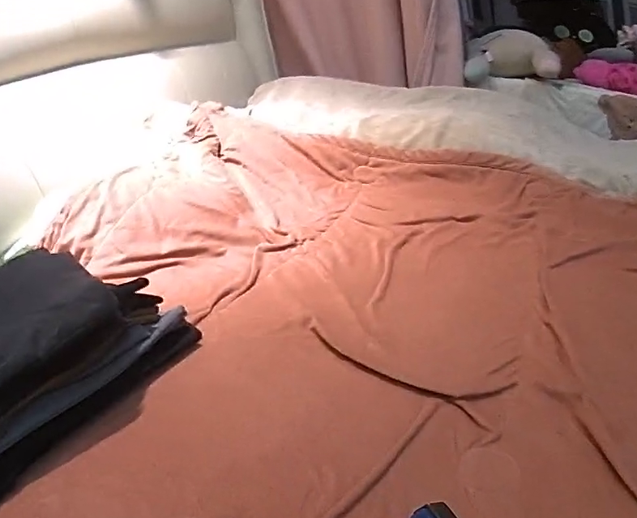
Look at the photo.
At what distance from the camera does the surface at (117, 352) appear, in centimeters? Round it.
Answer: 54 centimeters, roughly.
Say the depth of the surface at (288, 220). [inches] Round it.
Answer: 38 inches or so.
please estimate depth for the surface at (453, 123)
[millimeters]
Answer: Depth: 1155 millimeters.
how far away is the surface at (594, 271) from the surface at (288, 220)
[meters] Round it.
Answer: About 0.56 meters apart.
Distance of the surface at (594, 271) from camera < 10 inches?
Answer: no
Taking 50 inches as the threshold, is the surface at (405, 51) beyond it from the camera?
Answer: yes
